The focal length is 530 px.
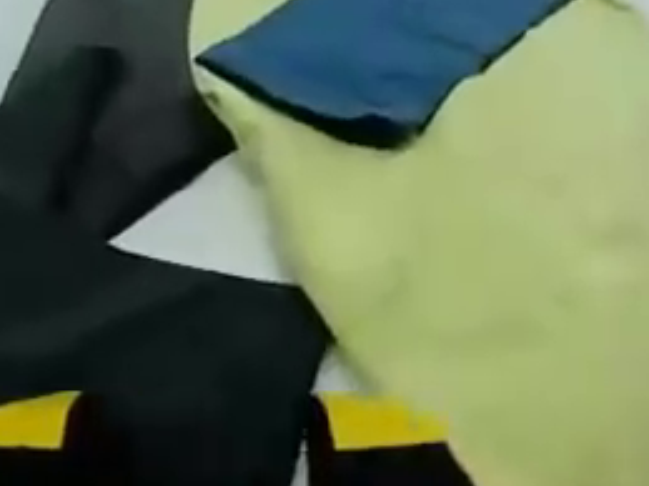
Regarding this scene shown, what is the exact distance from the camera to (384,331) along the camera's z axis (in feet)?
0.479

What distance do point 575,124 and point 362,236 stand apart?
132 mm

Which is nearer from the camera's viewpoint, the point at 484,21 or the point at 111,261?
the point at 111,261

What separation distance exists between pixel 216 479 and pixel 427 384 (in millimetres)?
60

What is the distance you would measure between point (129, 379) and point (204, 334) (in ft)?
0.076

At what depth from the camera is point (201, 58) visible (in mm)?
194

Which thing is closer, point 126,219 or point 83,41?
point 126,219

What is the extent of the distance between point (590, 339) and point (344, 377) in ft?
0.277

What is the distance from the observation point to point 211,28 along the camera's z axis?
0.700ft

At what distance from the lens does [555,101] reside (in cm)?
23.0

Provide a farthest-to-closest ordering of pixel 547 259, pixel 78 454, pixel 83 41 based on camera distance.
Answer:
pixel 83 41 → pixel 547 259 → pixel 78 454

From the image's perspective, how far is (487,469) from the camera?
12.8 centimetres

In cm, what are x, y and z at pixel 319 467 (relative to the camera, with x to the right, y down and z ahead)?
(0.1, 4.6, 10.2)

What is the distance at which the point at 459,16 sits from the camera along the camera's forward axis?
0.827 ft

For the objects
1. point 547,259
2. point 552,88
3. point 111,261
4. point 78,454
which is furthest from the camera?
point 552,88

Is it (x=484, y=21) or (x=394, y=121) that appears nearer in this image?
(x=394, y=121)

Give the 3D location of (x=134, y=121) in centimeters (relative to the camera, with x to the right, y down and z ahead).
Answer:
(-6.7, -4.3, 17.5)

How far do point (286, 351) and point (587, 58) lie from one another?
0.242 metres

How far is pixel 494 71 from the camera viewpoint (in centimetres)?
23.5

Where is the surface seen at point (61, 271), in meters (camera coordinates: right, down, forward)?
(-0.074, 0.009, 0.137)

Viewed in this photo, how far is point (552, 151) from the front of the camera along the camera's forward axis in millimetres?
207

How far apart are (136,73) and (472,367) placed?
0.160m

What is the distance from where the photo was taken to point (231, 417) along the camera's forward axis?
0.125 m
